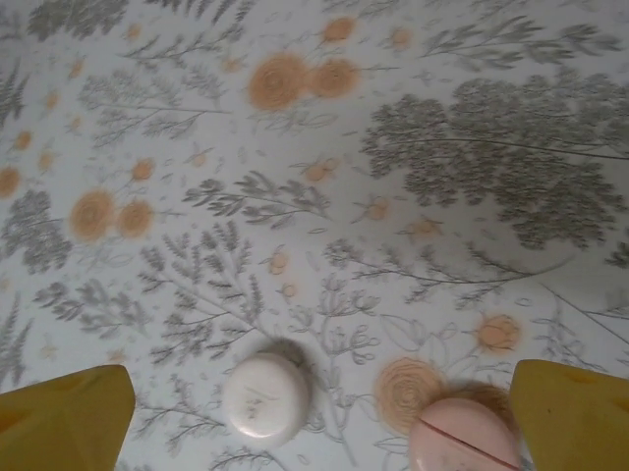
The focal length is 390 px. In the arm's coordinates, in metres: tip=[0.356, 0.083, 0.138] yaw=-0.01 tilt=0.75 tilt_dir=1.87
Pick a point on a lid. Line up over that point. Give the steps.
Lid: pixel (265, 390)
Spot straight below the gripper: (384, 358)
Offset right in the picture ≈ -0.063 m
Offset up in the picture ≈ -0.015 m
Picture right, in the arm's axes = (cos(yaw), sin(yaw)) = (cos(-0.01), sin(-0.01)) = (1.000, -0.010)
Picture up, in the arm's axes = (-sin(yaw), cos(yaw)) = (0.010, 1.000)
Move = offset right × picture right + offset up × picture up = -0.063 × (1.000, -0.010) + (-0.015) × (0.010, 1.000) = (-0.063, -0.014) m
Target = tip + move = (0.356, 0.083) + (-0.063, -0.014) = (0.293, 0.069) m
Length of the move = √((-0.063)² + (-0.014)²) = 0.065 m
Already lined up (within 0.02 m)? 0.065 ≥ 0.02, so no
